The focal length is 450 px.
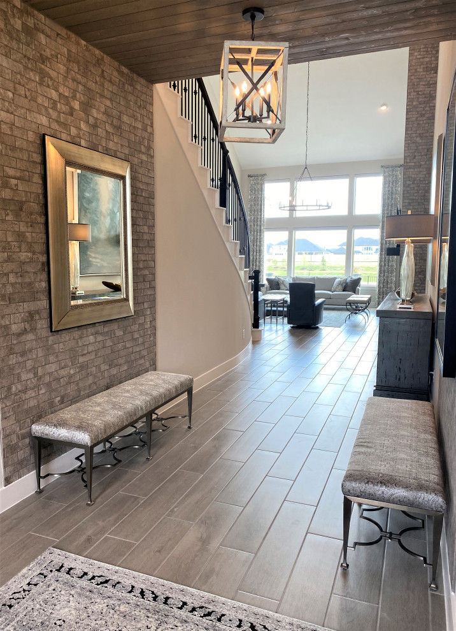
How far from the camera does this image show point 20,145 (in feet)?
8.58

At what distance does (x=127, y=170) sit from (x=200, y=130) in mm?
2176

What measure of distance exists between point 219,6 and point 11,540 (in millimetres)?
3135

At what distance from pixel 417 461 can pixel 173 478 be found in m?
1.58

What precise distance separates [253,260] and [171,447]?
36.3 ft

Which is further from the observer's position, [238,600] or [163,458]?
[163,458]

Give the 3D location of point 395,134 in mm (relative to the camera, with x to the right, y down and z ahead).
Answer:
(4252, -4575, 11430)

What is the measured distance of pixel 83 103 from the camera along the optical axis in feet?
10.2

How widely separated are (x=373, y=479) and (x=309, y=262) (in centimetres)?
1219

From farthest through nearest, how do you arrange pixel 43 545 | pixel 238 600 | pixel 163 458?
pixel 163 458
pixel 43 545
pixel 238 600

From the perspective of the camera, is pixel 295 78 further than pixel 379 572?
Yes

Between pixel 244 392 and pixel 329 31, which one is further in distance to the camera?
pixel 244 392

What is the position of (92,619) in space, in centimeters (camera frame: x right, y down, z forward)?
(-55, 124, 184)

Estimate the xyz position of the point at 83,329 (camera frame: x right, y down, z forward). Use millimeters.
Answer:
(-1046, 99, 3256)

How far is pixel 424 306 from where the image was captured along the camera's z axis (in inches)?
169

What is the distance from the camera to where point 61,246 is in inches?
116

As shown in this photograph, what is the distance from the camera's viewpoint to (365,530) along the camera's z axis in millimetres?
2473

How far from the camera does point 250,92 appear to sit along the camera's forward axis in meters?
1.97

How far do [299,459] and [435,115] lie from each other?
5.90 metres

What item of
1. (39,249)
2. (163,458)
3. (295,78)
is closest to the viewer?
(39,249)

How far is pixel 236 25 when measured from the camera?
2.81 meters

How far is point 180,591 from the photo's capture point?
1.98 metres

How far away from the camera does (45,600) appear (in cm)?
194
